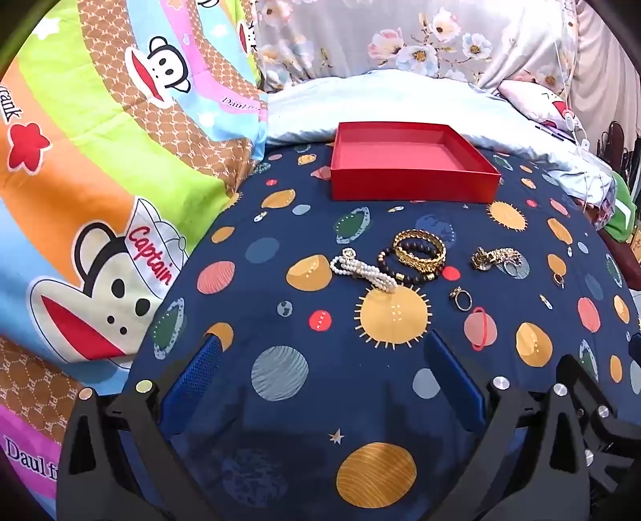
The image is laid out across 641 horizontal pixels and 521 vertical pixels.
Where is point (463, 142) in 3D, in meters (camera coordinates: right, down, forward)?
(0.262, -0.216, 0.361)

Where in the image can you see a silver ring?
(461, 299)

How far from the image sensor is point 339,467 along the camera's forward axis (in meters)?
0.12

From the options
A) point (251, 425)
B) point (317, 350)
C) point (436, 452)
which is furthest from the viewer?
point (317, 350)

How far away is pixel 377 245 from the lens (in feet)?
0.86

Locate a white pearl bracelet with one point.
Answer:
(363,273)

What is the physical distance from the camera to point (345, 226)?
29.1cm

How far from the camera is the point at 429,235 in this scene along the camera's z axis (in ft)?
0.84

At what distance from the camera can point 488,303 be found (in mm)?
194

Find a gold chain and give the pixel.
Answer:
(497, 257)

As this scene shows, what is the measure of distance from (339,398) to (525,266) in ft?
0.81

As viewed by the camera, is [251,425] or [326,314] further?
[326,314]

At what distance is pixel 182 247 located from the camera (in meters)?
0.29

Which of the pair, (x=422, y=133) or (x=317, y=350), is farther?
(x=422, y=133)

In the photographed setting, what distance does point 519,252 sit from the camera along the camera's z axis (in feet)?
0.75

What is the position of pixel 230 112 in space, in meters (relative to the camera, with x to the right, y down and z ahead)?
(-0.225, -0.371, 0.509)

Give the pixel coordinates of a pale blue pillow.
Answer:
(401, 104)

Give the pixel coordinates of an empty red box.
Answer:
(413, 164)

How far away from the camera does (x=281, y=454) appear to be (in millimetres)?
133

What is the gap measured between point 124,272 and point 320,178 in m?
0.32

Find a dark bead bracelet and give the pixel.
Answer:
[391,267]

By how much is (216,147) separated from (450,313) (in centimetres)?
48.3

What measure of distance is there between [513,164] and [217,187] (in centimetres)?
60.0
